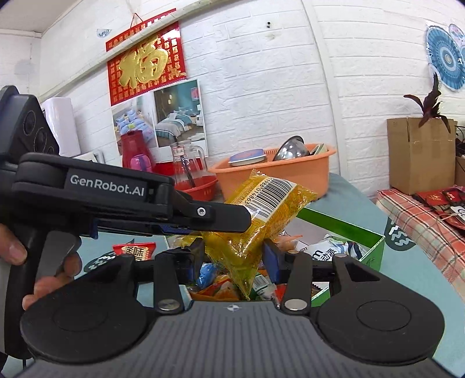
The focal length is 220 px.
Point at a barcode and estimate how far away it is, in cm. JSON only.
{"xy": [267, 196], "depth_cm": 14.9}
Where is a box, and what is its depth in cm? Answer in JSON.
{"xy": [415, 160], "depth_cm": 50.1}
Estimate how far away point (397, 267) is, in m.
0.220
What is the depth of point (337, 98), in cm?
63.3
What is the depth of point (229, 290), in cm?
22.1
